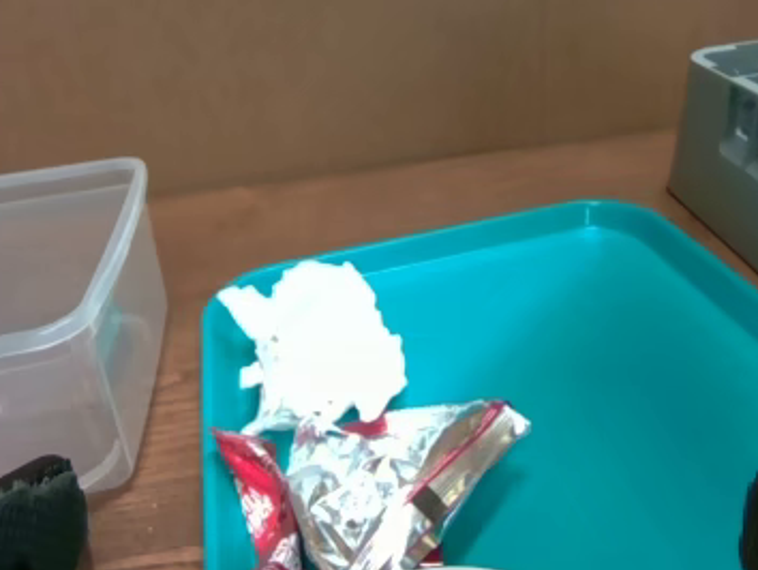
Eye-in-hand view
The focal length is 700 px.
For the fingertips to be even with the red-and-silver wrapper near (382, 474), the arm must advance 13.8 cm.
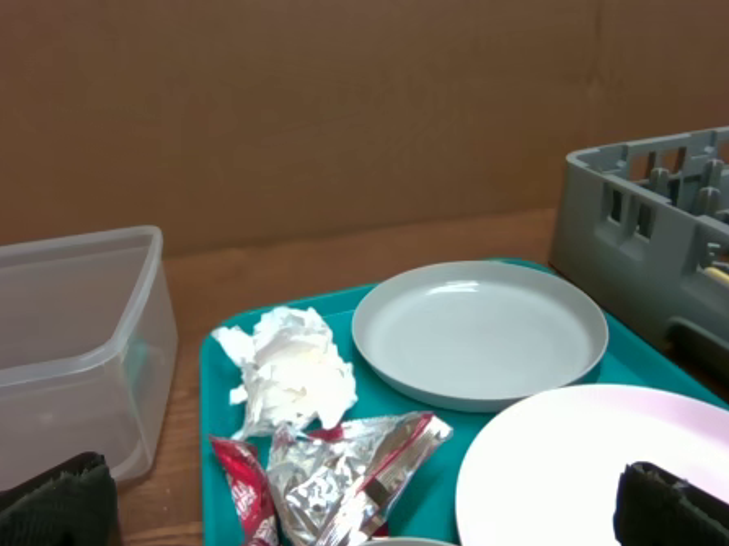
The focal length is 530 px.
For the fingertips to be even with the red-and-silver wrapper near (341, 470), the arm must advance 13.6 cm.
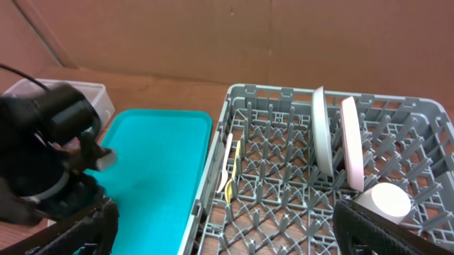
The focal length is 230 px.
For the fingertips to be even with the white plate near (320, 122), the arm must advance 28.8 cm.
